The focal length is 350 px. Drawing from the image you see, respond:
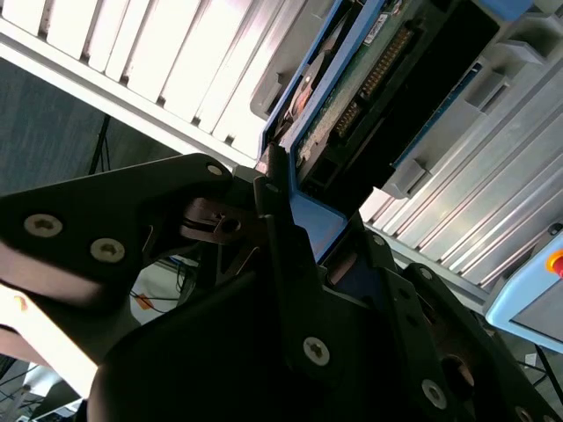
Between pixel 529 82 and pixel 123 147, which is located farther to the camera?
pixel 123 147

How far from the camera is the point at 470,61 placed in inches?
4.21

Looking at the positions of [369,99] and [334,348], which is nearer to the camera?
[334,348]

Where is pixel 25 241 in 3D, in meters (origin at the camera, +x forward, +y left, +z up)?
(0.064, 0.047, -0.006)

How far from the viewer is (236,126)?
37.0 centimetres

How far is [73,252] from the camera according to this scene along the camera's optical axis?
0.066m

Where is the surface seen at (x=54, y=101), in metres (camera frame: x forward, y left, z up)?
(1.176, 0.769, 0.367)

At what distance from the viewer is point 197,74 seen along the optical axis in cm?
34.4

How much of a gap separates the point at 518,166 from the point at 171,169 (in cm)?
42.1

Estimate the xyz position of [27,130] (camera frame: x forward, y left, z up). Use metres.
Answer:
(1.234, 0.905, 0.282)

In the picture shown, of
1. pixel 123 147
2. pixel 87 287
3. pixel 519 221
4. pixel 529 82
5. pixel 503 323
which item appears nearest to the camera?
pixel 87 287

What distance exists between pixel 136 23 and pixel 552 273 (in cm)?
53.8

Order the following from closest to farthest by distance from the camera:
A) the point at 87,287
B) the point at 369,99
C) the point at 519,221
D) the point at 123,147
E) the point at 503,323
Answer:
the point at 87,287
the point at 369,99
the point at 519,221
the point at 503,323
the point at 123,147

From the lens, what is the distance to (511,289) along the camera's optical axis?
0.434 metres

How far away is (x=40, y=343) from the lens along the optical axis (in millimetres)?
69

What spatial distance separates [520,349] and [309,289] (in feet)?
7.274

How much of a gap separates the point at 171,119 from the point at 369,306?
0.329 meters

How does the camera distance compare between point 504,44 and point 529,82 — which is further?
point 529,82

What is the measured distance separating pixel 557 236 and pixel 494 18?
1.324 feet

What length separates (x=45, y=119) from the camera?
47.58 inches

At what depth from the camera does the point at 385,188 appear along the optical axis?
0.399 m

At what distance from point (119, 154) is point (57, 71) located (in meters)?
0.991

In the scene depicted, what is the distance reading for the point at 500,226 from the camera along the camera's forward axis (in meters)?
0.432
